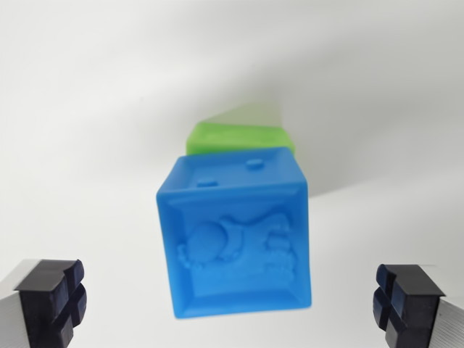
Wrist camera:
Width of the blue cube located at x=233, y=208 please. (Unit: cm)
5.3
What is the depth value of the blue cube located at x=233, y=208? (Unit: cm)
13.3
